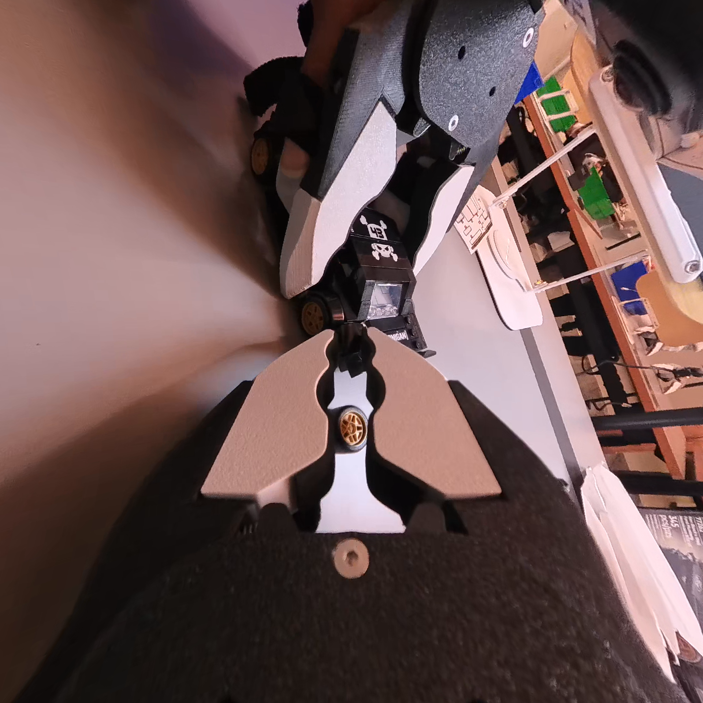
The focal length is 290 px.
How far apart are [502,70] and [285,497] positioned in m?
0.181

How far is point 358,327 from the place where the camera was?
0.141 meters

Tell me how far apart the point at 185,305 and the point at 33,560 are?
92 millimetres

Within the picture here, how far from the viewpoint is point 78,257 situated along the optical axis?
109 millimetres

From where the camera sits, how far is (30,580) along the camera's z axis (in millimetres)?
81

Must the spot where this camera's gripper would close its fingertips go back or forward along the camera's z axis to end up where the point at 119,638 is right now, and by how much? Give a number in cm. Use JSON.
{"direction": "back", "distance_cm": 10.3}

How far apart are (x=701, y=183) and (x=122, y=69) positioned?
1.421ft

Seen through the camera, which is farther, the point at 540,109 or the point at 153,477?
the point at 540,109

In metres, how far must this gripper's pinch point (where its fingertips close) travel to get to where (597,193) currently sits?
2.151

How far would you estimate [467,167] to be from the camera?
15.9 cm

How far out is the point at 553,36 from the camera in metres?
2.780

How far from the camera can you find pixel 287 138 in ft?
0.410

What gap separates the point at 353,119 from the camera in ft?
0.348

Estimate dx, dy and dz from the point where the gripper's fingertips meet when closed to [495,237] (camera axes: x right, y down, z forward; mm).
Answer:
(198, -149, 262)

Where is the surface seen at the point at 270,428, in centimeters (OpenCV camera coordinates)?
(-2.2, 2.1, 7.9)

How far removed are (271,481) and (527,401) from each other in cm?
35.2

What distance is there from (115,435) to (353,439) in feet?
0.312

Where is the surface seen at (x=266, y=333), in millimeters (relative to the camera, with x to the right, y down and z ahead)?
(-43, -9, 150)

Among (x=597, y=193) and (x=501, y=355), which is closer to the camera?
(x=501, y=355)

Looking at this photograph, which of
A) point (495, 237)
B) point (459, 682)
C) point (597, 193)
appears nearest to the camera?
point (459, 682)

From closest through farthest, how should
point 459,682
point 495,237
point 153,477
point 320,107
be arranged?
point 459,682 → point 153,477 → point 320,107 → point 495,237

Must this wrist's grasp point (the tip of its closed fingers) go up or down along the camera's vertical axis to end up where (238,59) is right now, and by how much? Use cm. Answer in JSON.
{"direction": "up", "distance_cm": 18.3}

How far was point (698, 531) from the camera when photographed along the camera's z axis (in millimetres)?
359

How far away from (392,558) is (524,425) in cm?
32.7

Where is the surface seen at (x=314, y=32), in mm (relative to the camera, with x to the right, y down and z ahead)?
(-14, -120, 112)

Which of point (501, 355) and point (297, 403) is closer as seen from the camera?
point (297, 403)

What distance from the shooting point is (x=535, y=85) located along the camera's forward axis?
0.476 metres
